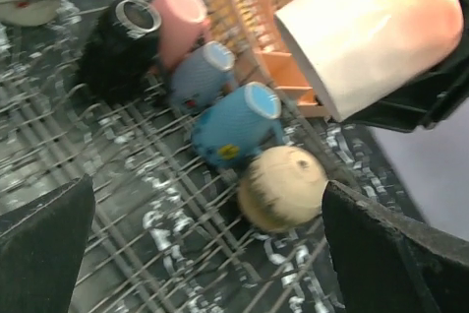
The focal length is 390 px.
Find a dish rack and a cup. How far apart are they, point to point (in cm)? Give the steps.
Dish rack: pixel (182, 287), depth ≈ 42.1 cm
Cup: pixel (230, 131), depth ≈ 47.6 cm
Difference in the image plane ≈ 18.1 cm
Depth difference = 47.6 - 42.1 = 5.5 cm
Straight-line distance = √(difference in the image plane² + depth difference²) = √(18.1² + 5.5²) = 18.9 cm
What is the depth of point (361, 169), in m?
0.695
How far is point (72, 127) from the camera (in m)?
0.448
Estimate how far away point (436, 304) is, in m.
0.072
